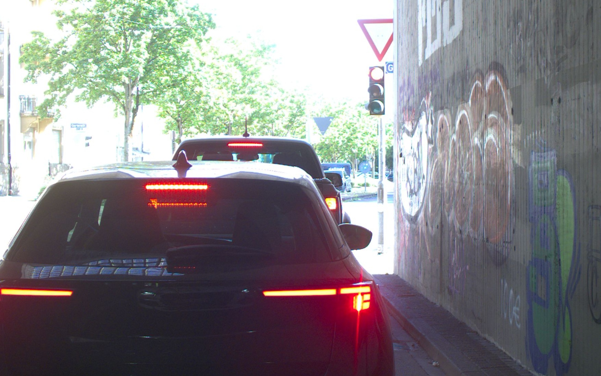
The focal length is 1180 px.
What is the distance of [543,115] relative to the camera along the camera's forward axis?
26.3 ft

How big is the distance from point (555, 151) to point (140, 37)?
1984 inches

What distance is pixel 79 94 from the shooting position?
5699 centimetres

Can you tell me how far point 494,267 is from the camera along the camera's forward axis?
9753mm

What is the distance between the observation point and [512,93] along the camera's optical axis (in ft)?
29.5

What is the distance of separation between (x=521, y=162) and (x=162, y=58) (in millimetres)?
51587

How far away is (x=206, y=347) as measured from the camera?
14.3 feet

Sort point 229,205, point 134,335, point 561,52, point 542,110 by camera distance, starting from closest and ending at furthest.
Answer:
point 134,335, point 229,205, point 561,52, point 542,110

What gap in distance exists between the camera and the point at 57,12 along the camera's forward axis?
64760 millimetres

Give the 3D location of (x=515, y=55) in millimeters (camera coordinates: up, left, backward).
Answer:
(986, -1611, -8848)

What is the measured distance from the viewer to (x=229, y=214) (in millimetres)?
4736

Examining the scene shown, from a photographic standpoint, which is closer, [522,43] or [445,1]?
[522,43]

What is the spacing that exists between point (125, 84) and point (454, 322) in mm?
53959

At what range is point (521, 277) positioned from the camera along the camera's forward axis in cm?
870

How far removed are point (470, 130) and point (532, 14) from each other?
2.69 metres

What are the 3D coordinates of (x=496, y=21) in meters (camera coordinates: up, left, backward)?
(1.35, -1.60, -9.67)

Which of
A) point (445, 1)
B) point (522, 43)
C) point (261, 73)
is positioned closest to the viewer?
point (522, 43)

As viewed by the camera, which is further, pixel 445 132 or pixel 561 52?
pixel 445 132

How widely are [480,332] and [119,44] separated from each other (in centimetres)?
5188

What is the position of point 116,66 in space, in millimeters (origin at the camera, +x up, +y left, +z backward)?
(5590, 8502, -54481)

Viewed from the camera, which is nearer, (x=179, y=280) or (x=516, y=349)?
(x=179, y=280)

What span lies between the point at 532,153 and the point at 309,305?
428cm

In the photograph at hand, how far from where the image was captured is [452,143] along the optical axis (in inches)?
464
